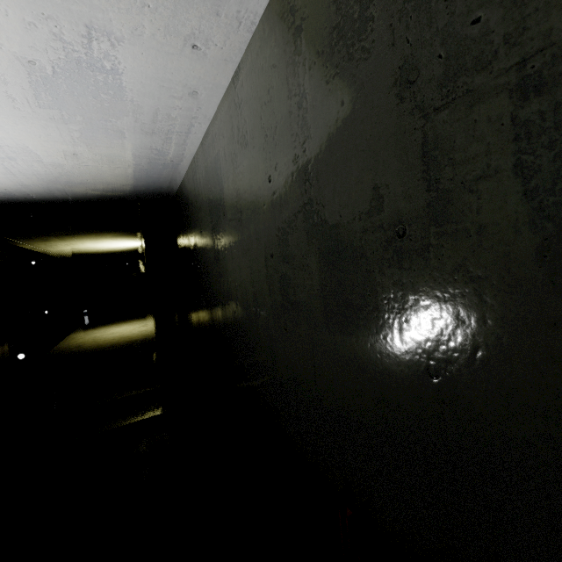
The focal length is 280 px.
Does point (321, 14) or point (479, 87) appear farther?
point (321, 14)

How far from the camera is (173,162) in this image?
146 inches

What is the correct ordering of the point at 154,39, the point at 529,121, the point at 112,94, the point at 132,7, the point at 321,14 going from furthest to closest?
the point at 112,94 > the point at 154,39 > the point at 132,7 > the point at 321,14 > the point at 529,121

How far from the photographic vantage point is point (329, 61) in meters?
1.20

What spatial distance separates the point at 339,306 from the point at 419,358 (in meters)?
0.44

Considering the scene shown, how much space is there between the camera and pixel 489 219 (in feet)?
2.45

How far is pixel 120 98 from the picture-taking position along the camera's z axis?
2.31 meters

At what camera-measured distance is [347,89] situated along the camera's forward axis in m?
1.13

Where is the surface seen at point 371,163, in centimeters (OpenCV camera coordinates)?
(34, -45, 107)

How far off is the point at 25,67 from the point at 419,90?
98.5 inches

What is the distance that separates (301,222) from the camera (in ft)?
5.08

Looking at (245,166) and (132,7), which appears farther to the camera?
(245,166)

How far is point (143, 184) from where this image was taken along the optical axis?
14.7 ft

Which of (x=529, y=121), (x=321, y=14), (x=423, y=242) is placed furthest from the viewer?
(x=321, y=14)

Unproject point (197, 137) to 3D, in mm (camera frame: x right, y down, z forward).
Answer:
(-926, -1586, 3104)

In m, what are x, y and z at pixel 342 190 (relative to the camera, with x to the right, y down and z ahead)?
(0.27, -0.40, 1.23)

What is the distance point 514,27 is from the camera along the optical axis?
66 centimetres

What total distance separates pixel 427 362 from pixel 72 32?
256cm

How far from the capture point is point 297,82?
143 centimetres

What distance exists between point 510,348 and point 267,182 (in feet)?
5.08

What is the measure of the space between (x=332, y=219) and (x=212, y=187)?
203 centimetres

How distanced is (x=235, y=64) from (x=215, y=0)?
0.50 m

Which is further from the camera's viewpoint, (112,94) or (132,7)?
(112,94)
